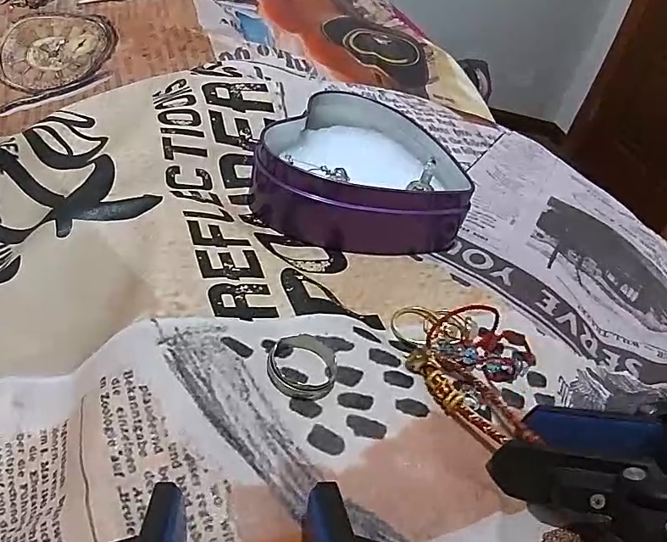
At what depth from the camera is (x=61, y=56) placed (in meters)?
0.451

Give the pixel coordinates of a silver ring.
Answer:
(298,370)

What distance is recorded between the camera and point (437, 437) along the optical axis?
151 mm

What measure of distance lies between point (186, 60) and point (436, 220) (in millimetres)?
344

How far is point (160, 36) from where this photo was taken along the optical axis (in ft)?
1.522

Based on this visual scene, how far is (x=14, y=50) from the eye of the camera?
1.405ft

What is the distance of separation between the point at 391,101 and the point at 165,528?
0.336m

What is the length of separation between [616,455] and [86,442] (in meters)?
0.148

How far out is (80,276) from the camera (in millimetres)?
174

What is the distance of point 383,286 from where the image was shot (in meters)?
0.219

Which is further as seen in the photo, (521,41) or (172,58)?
(521,41)

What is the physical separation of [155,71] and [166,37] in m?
0.047

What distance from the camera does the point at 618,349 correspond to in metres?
0.226

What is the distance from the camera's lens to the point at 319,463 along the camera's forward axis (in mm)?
134

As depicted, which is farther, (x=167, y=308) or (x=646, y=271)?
(x=646, y=271)

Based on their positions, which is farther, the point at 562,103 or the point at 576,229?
the point at 562,103

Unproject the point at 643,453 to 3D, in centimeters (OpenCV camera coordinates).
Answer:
(10.6, 5.4, 14.4)

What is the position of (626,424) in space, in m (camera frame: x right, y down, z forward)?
(0.101, 0.046, 0.151)
